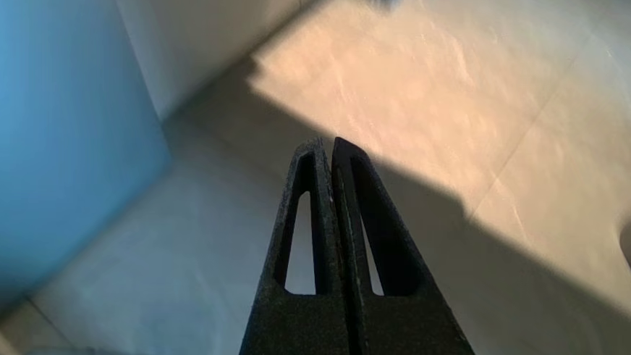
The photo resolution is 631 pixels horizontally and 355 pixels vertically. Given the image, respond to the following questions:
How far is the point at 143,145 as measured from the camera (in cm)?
112.3

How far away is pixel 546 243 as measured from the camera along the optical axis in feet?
3.965

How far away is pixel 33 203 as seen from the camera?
0.920 m

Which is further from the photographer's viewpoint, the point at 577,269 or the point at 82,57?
the point at 577,269

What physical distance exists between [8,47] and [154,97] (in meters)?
0.500

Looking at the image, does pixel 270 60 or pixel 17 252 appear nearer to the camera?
pixel 17 252

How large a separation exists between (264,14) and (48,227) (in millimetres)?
859

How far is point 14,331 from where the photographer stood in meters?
1.022

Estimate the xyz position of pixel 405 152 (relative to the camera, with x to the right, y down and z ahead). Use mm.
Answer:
(252, -73, 1340)

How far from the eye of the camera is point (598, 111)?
1.450m

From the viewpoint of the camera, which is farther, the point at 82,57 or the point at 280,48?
the point at 280,48

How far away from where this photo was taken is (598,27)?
1.653 metres

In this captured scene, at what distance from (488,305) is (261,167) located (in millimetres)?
665

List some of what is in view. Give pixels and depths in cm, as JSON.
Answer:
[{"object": "tiled floor", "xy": [403, 72], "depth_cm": 150.7}]

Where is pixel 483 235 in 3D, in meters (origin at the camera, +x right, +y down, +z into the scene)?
(0.423, 0.144, 1.212)

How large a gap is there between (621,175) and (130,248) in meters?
1.328

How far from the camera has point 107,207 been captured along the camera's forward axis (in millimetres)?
1133

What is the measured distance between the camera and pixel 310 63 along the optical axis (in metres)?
1.507
